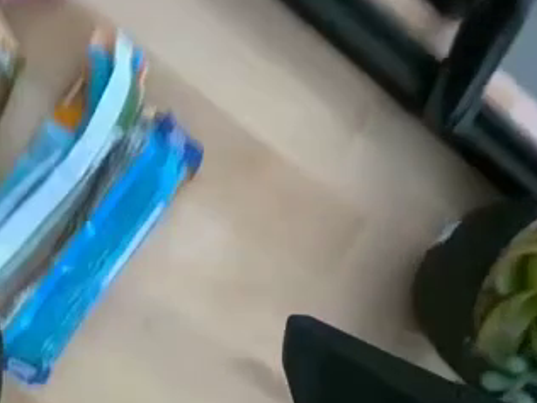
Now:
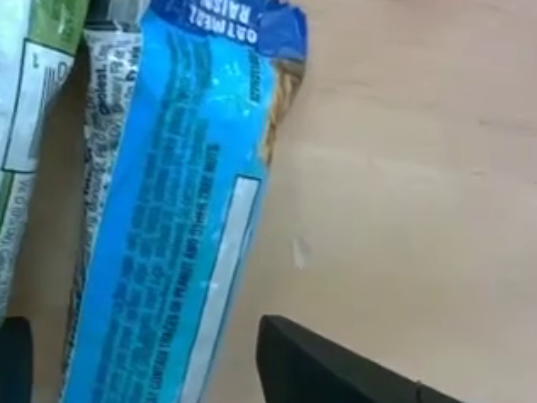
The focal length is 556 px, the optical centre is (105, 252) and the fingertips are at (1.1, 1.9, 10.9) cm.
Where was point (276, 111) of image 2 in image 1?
[181, 182]
